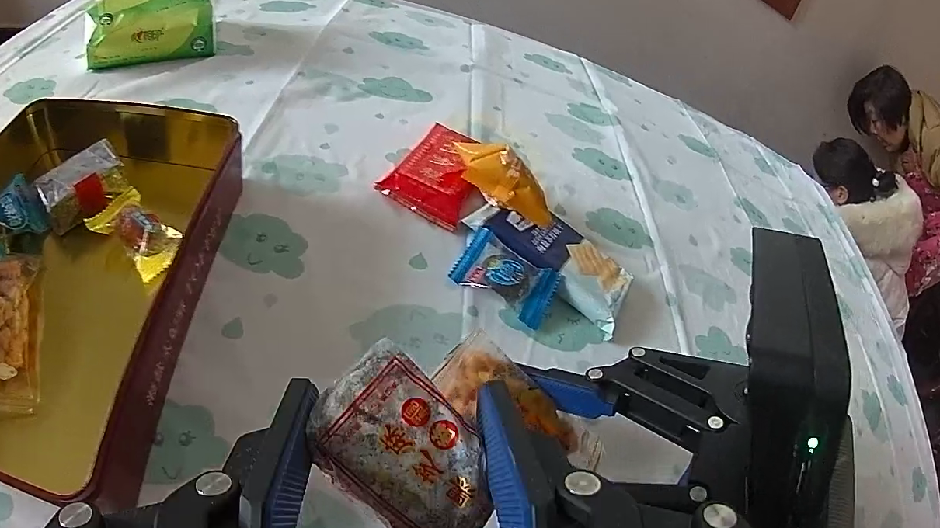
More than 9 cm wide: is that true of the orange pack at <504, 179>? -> No
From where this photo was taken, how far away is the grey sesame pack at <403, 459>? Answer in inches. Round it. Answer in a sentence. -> From where the picture was taken, the grey sesame pack at <403, 459> is about 4 in away.
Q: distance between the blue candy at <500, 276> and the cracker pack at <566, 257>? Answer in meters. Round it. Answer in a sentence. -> Taking depth into account, the blue candy at <500, 276> and the cracker pack at <566, 257> are 0.06 m apart.
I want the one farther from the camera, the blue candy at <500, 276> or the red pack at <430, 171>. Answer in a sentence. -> Between the blue candy at <500, 276> and the red pack at <430, 171>, the greater distance from the camera belongs to the red pack.
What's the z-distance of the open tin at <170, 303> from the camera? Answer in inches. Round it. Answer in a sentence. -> From the lens, the open tin at <170, 303> is about 8 in away.
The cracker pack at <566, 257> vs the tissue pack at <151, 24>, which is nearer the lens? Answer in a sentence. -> When the cracker pack at <566, 257> and the tissue pack at <151, 24> are compared by distance to the camera, the closer is the cracker pack.
